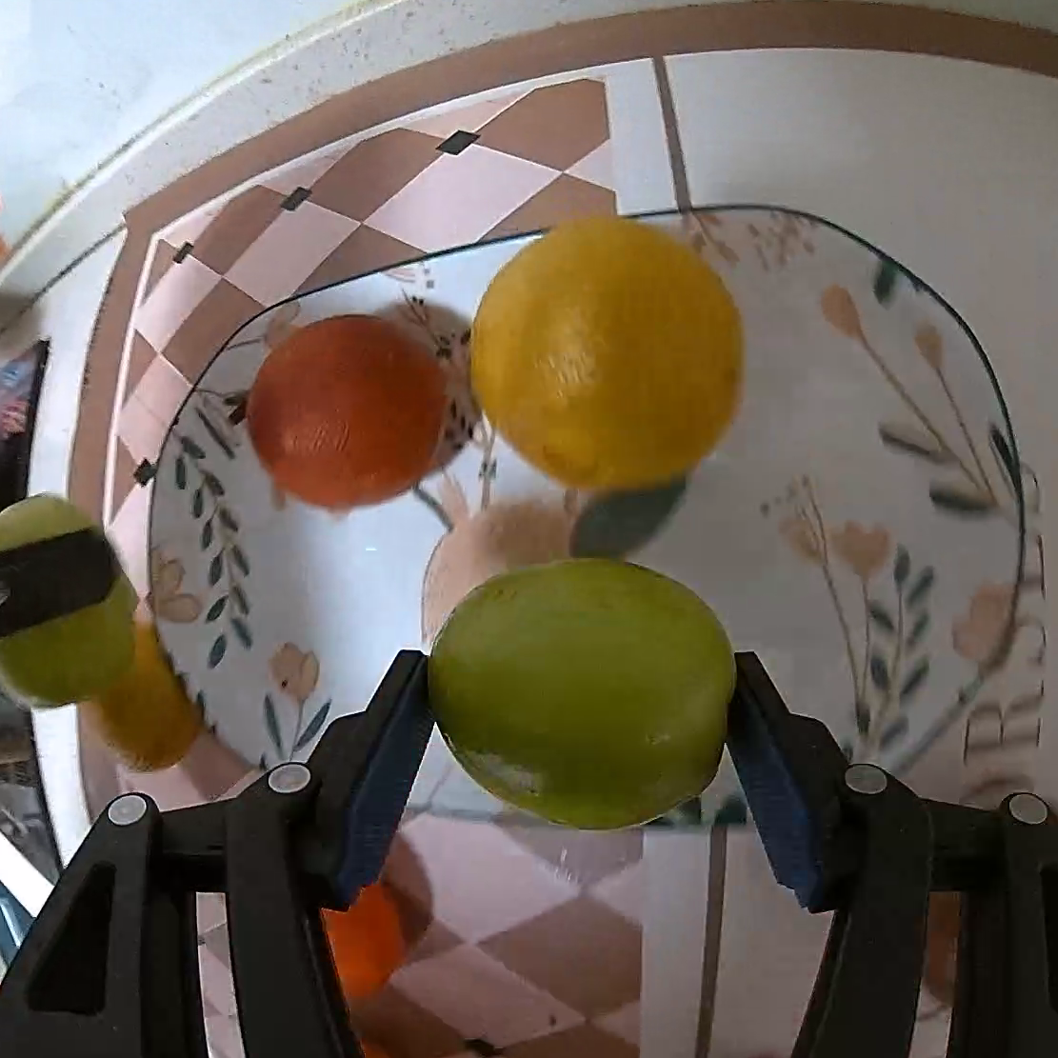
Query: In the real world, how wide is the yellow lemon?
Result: 5.9 cm.
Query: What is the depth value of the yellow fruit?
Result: 15.9 cm.
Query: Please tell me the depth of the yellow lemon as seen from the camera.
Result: 10.8 cm.
